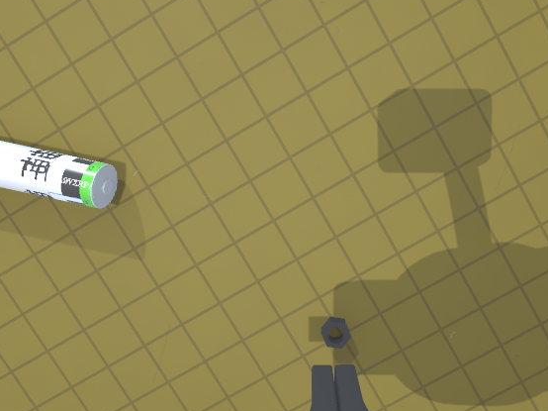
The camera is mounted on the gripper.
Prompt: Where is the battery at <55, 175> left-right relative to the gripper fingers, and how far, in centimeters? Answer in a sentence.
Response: I need to move sideways to line up with the battery at <55, 175>, and the move is 11.9 cm left.

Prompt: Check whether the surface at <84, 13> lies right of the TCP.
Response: nope

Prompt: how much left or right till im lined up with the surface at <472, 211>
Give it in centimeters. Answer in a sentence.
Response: With respect to the gripper tips, the lateral displacement of the surface at <472, 211> is 7.1 cm right.

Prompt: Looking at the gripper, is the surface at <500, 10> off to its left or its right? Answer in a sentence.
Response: Aligning the TCP with the surface at <500, 10> requires a shift to the right.

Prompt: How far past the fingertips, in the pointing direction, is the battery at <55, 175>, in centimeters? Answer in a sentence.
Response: The remaining forward travel before the fingers are even with the battery at <55, 175> is 2.7 cm.

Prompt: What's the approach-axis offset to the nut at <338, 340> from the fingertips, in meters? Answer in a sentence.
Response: The forward distance from the fingertips along the gripper's axis to the nut at <338, 340> is 0.040 m.

